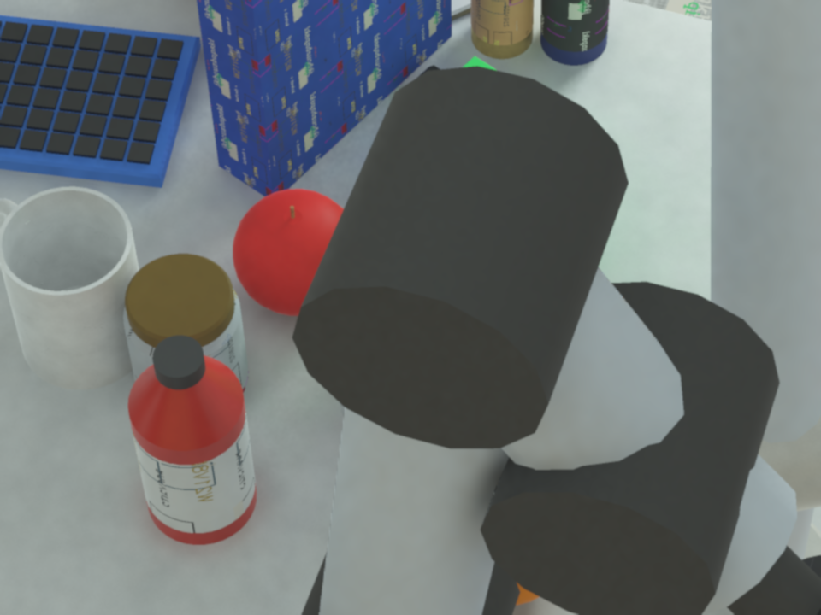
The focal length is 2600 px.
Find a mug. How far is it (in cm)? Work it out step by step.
Pixel: (65, 259)
Opposite edges: (55, 188), (91, 388)
Size in pixels = √((91 - 55)² + (388 - 188)²) = 203 px
True size ≈ 13.4 cm
Depth = focal length · true size / size in pixels = 2600 · 13.4 / 203 = 171.6 cm
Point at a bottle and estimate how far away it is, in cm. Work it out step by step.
Pixel: (192, 444)
Opposite edges: (136, 449), (248, 430)
Size in pixels = √((248 - 136)² + (449 - 430)²) = 114 px
True size ≈ 6.8 cm
Depth = focal length · true size / size in pixels = 2600 · 6.8 / 114 = 155.1 cm
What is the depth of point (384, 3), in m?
1.753
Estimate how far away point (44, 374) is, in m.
1.692
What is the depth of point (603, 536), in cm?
114.6
